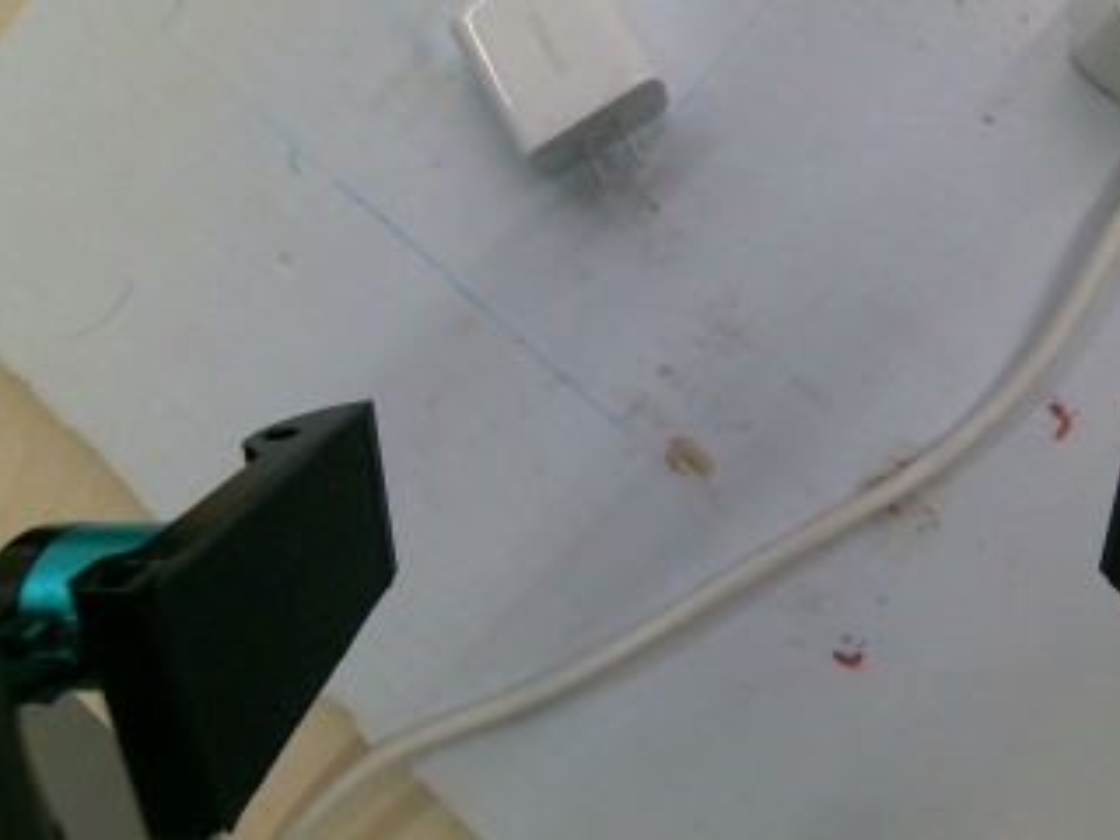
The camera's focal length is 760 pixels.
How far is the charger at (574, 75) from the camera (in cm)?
21.8
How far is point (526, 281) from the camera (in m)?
0.24
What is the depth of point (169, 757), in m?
0.06
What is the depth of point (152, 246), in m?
0.26
